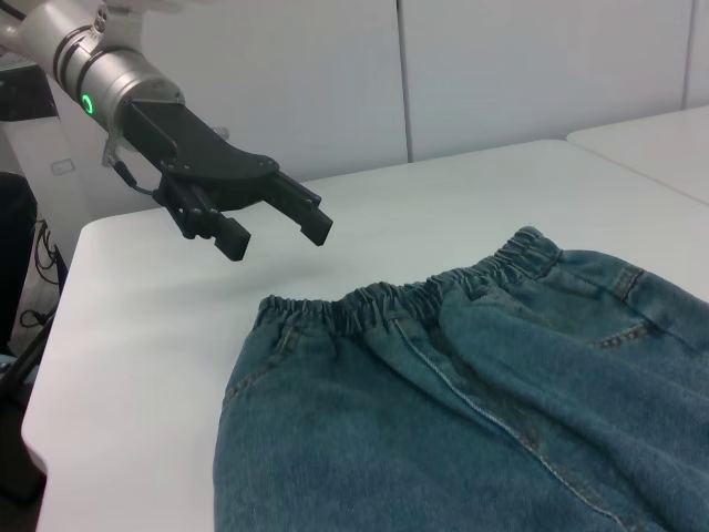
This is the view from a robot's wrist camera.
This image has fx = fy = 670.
- range to the spot at (208, 18): 72.4 cm
- depth of the spot at (677, 303): 43.9 cm
- depth to the spot at (267, 459): 36.2 cm
- 3D dist the spot at (224, 71) to the spot at (677, 303): 53.4 cm
- the spot at (687, 55) range from camera: 87.2 cm
- dist the spot at (185, 474) to the spot at (267, 459): 5.1 cm
- camera depth of the spot at (224, 71): 75.3 cm
